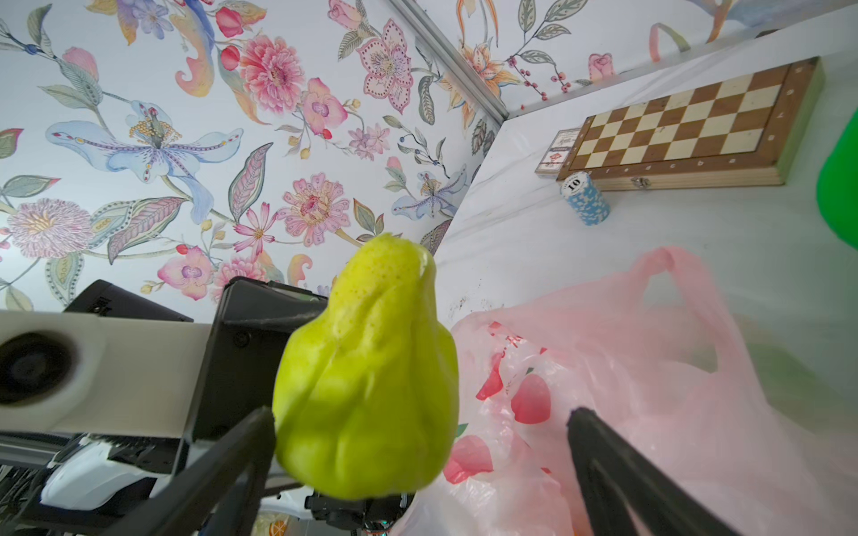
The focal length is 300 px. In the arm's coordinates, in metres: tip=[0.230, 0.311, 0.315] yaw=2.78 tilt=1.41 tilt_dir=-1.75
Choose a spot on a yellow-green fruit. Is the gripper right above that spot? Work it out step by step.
Yellow-green fruit: at (368, 374)
Going straight down, the gripper lands at: (414, 424)
Offset right in the image ≈ 0.003 m
Offset up in the image ≈ 0.006 m
Image right, in the arm's axes = (cos(yaw), sin(yaw)) = (cos(2.78), sin(2.78)) = (-0.935, 0.354)
Image up, in the arm's axes = (-sin(yaw), cos(yaw)) = (-0.354, -0.935)
Move = offset right × image right + offset up × image up = 0.003 × (-0.935, 0.354) + 0.006 × (-0.354, -0.935) = (-0.005, -0.005) m
Goal = tip + move = (0.230, 0.311) + (-0.005, -0.005) = (0.225, 0.306) m
Distance to move = √((-0.005)² + (-0.005)²) = 0.007 m
Lined up (within 0.02 m)? 0.007 < 0.02, so yes
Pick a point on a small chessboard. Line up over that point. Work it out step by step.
Small chessboard: at (713, 135)
Going straight down, the gripper lands at: (414, 424)
Offset right in the image ≈ 0.206 m
Offset up in the image ≈ 0.289 m
Image right, in the arm's axes = (cos(yaw), sin(yaw)) = (cos(2.78), sin(2.78)) = (-0.935, 0.354)
Image up, in the arm's axes = (-sin(yaw), cos(yaw)) = (-0.354, -0.935)
Move = offset right × image right + offset up × image up = 0.206 × (-0.935, 0.354) + 0.289 × (-0.354, -0.935) = (-0.295, -0.197) m
Goal = tip + move = (0.230, 0.311) + (-0.295, -0.197) = (-0.065, 0.114) m
Distance to move = √((-0.295)² + (-0.197)²) = 0.355 m
Lined up before moving (within 0.02 m)? 0.355 ≥ 0.02, so no
